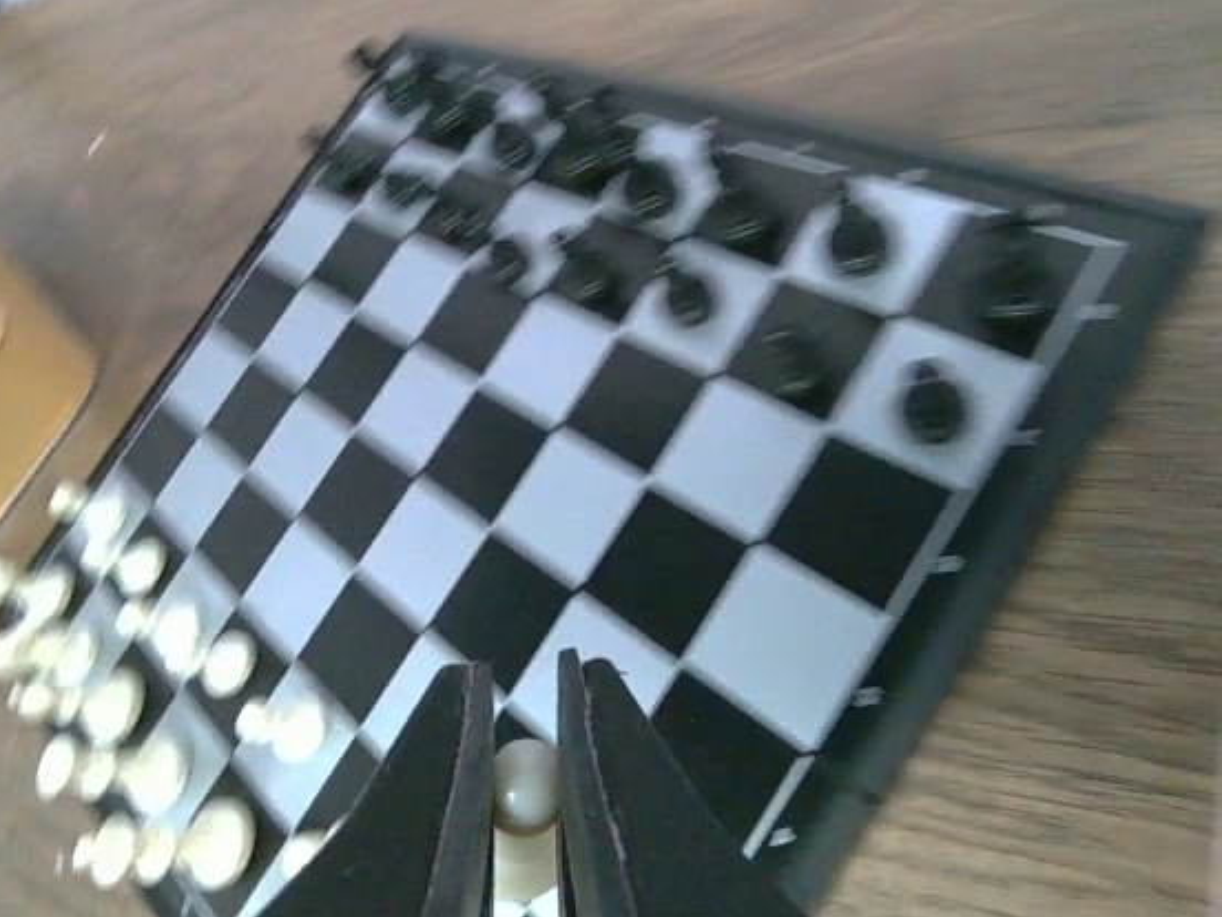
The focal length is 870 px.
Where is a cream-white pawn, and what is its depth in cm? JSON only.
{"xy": [530, 814], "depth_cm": 8.5}
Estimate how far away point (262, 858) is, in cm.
22.6
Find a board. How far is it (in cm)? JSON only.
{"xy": [738, 435], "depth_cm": 21.0}
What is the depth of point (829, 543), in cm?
19.0
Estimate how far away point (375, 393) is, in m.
0.27
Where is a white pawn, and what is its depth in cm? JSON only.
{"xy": [295, 725], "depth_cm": 23.2}
